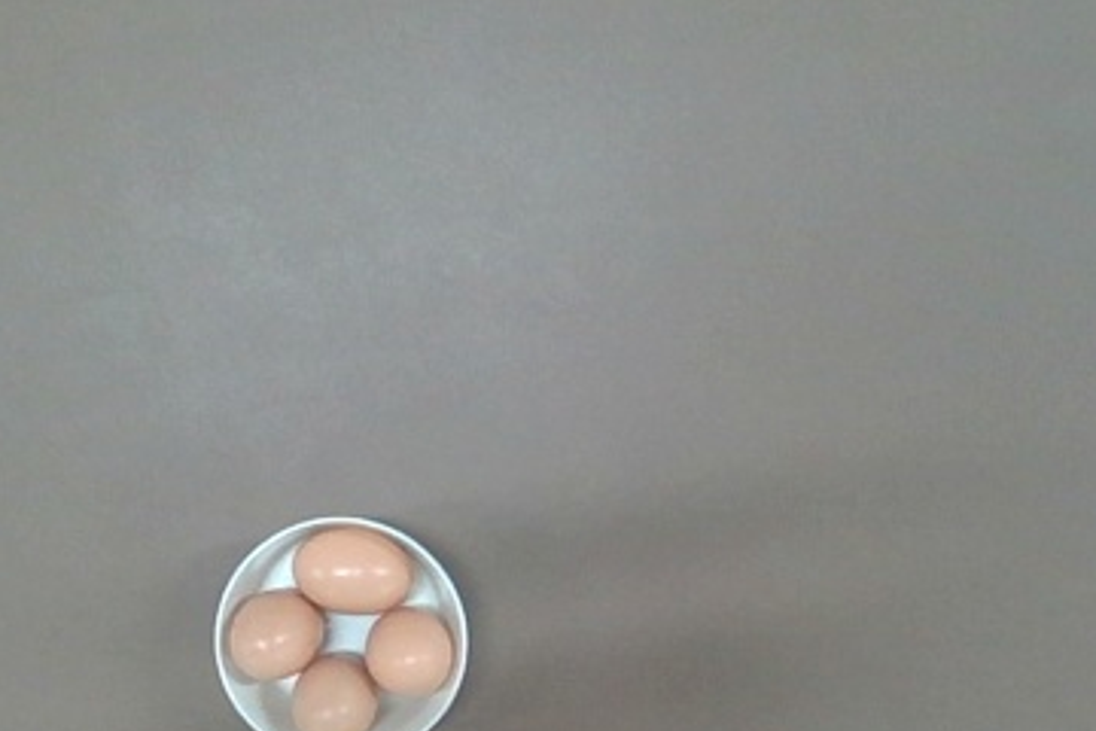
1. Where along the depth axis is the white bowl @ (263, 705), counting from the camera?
56.9 cm.
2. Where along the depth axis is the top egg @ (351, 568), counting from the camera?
55.1 cm.
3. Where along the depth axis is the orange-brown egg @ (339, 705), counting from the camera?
55.2 cm.
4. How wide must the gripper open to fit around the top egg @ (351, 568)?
5.6 cm.
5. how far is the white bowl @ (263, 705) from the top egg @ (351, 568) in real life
8.2 cm.
